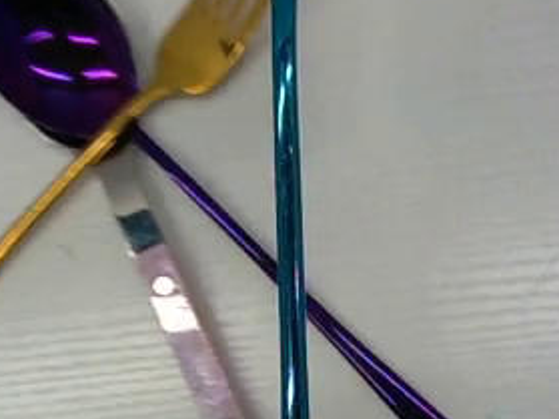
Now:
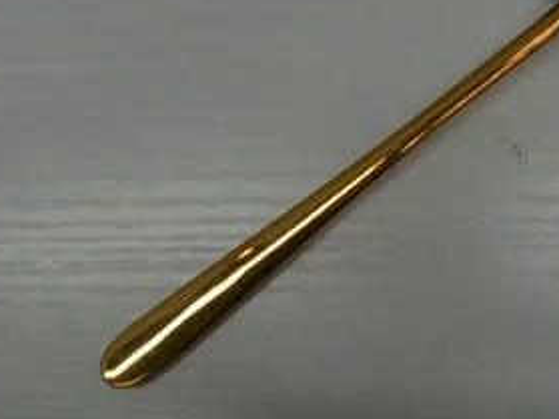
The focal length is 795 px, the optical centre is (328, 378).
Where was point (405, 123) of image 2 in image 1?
out of view
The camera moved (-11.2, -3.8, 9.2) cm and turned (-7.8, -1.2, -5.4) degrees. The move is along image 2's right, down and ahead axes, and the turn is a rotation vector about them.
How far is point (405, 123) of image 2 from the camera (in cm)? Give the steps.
In image 1: out of view, so can't triangulate
Depth by eye ≈ 15.9 cm
